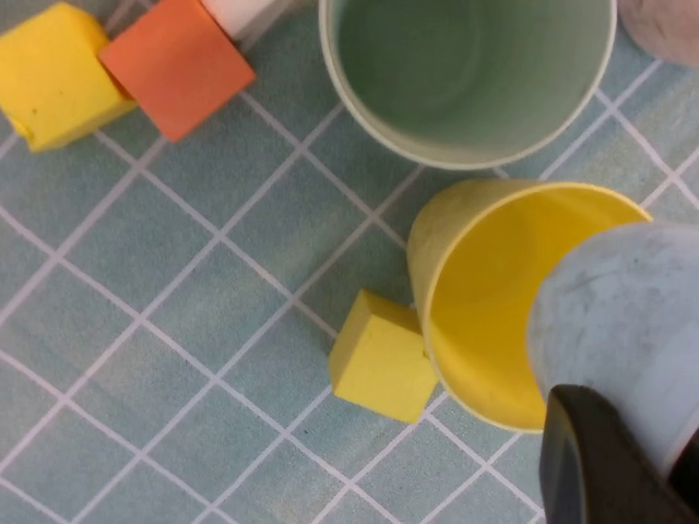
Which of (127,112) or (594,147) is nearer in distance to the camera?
(127,112)

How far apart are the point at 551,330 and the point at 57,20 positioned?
17.4cm

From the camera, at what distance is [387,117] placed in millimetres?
254

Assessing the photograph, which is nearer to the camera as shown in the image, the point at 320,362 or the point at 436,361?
the point at 436,361

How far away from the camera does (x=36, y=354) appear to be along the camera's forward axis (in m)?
0.269

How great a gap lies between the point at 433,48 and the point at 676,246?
15.3cm

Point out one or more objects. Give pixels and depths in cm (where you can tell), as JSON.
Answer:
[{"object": "orange cube", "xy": [176, 60], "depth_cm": 21.2}, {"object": "white cube", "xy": [246, 12]}]

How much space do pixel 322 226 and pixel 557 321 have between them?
0.460ft

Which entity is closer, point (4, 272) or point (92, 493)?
point (4, 272)

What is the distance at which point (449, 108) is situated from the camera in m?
0.251

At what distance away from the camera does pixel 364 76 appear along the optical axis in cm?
25.3

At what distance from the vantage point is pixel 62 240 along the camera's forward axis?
25.8cm

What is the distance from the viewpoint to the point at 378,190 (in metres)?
0.265

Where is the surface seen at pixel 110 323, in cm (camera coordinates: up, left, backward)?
(-2.2, 9.7, -26.8)

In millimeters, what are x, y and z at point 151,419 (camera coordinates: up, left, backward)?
(-63, 84, -280)

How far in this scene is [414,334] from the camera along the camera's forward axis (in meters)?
0.244

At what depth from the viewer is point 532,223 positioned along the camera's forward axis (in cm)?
26.3

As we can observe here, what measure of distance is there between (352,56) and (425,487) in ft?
0.619
